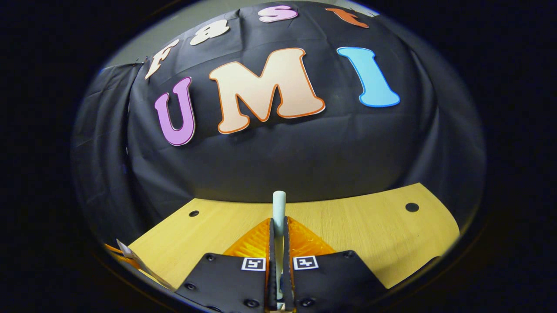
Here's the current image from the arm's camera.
1. Please report how much more distance separates the camera from the surface at (347, 111) than from the toothbrush at (279, 208).
A. 6.1 inches B. 9.8 inches
B
2. how far is the surface at (298, 141) from the toothbrush at (279, 208) in real life
A. 13.5 inches B. 21.5 inches
A
3. When you look at this photo, can you tell me which of the two, the surface at (362, 183) or the surface at (364, 87), is positioned farther away from the camera that took it?
A. the surface at (362, 183) B. the surface at (364, 87)
A
